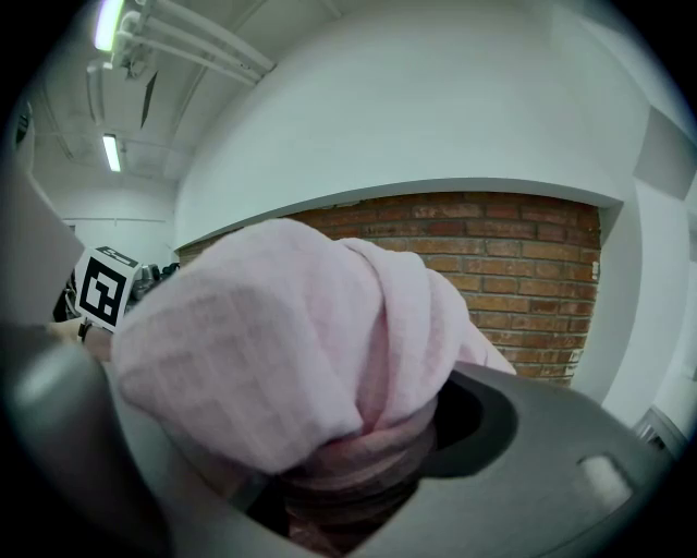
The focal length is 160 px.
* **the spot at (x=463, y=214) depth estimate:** 453 millimetres
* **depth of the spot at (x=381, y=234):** 591 millimetres
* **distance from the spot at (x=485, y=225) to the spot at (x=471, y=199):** 92 millimetres
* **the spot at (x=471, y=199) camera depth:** 435 millimetres
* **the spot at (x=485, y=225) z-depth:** 424 millimetres
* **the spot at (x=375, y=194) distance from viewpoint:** 507 millimetres
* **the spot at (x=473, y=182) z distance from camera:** 344 millimetres
